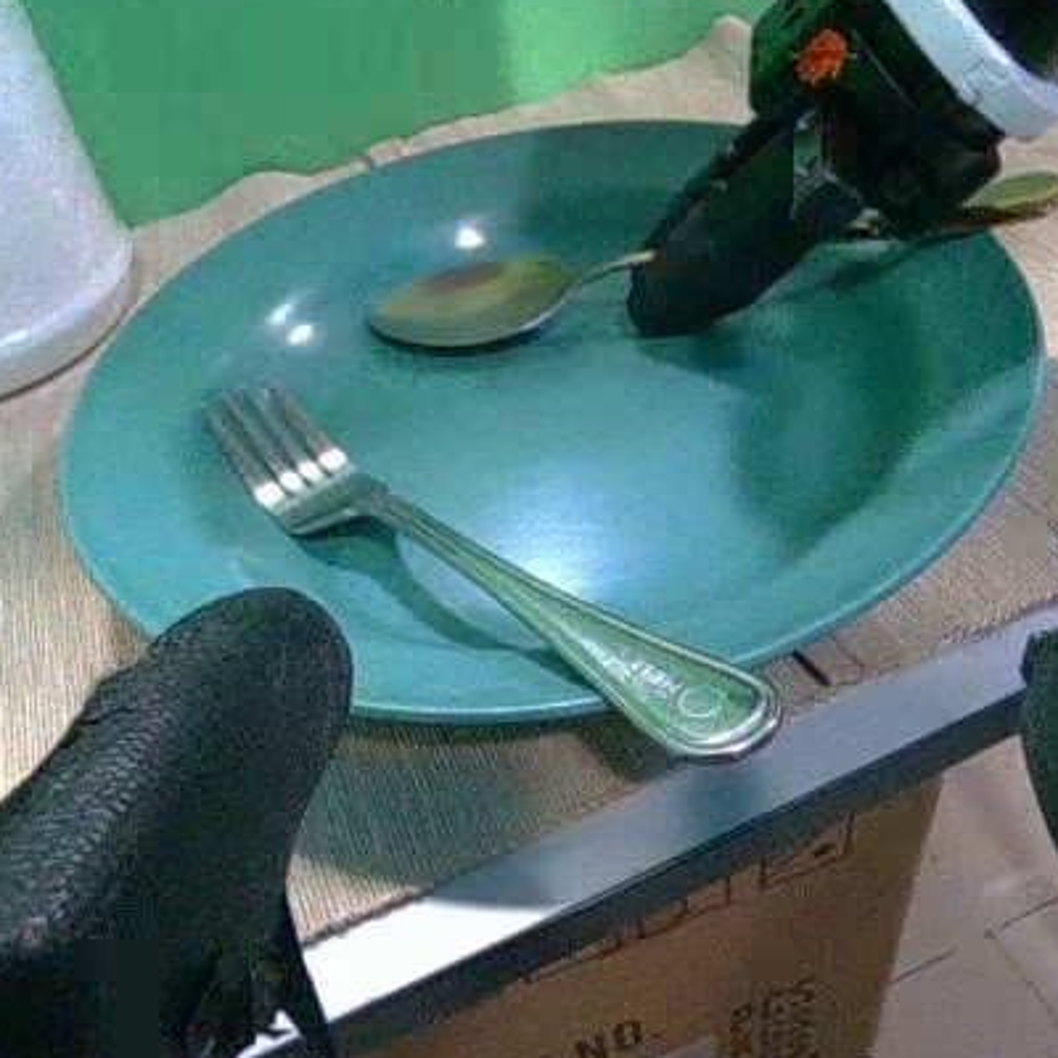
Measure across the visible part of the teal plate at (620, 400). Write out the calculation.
Physical span ≈ 21.6 cm
Opposite edges: (77, 555), (1026, 285)
Span in the image = sqrt((1026 - 77)^2 + (555 - 285)^2) = 987 px
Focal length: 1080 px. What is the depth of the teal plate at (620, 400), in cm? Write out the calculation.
Distance from the camera = focal length * physical span / span in the image = 1080 * 21.6 / 987 = 23.6 cm
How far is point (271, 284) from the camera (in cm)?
31.3
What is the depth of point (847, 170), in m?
0.233
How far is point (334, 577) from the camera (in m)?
0.247
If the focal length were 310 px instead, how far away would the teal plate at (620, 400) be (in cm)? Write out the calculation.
Distance from the camera = focal length * physical span / span in the image = 310 * 21.6 / 987 = 6.8 cm
